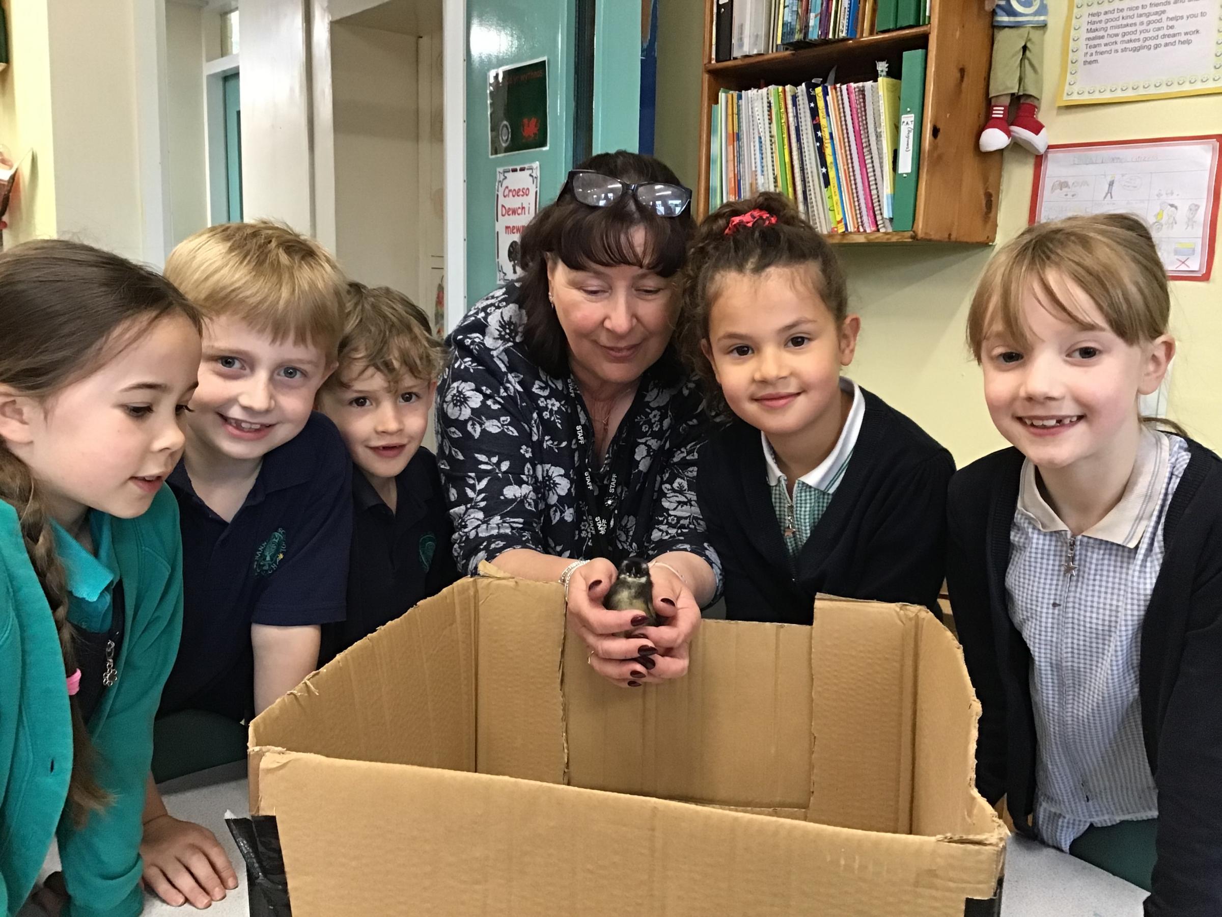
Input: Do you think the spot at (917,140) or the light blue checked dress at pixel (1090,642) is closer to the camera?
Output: the light blue checked dress at pixel (1090,642)
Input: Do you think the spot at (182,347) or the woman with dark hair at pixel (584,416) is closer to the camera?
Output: the spot at (182,347)
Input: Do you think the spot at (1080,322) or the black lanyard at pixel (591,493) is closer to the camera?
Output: the spot at (1080,322)
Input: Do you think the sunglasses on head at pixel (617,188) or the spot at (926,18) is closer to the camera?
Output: the sunglasses on head at pixel (617,188)
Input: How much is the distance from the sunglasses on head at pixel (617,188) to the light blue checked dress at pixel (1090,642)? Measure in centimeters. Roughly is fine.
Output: roughly 70 cm
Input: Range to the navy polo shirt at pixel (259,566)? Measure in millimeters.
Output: roughly 1334 mm
